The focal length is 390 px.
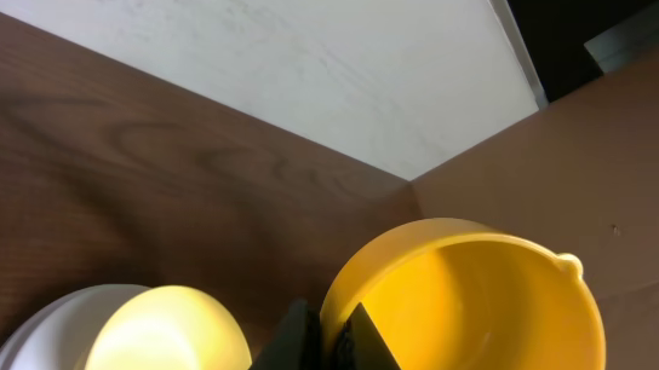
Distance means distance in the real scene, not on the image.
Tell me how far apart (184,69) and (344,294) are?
45.5cm

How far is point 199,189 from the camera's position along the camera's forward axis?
44.4 centimetres

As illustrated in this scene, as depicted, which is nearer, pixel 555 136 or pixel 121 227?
pixel 121 227

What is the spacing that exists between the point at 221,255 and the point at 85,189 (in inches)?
5.83

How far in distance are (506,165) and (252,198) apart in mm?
674

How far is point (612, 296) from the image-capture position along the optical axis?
756 mm

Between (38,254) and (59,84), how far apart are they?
0.551ft

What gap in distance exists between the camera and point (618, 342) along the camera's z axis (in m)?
0.736

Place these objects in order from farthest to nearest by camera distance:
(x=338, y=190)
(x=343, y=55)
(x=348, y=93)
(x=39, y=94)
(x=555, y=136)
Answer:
1. (x=555, y=136)
2. (x=338, y=190)
3. (x=348, y=93)
4. (x=343, y=55)
5. (x=39, y=94)

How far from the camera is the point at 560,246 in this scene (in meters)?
0.829

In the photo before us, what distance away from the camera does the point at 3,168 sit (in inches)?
11.54

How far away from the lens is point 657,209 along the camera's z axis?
732 mm

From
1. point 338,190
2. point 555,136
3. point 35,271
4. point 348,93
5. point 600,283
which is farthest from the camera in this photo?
point 555,136

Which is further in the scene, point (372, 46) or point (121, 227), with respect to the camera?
point (372, 46)

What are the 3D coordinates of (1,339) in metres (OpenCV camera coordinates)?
(-0.208, 0.098, 0.249)

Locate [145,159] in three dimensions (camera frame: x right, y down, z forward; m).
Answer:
(-0.189, -0.027, 0.404)

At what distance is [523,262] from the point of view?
0.118 m

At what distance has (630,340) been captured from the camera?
725mm

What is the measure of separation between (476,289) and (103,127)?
0.375m

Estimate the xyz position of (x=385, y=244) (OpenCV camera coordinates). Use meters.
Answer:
(0.014, 0.015, 0.101)

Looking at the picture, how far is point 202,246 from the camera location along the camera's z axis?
0.412m

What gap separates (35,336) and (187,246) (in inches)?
6.64

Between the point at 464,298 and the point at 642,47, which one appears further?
the point at 642,47
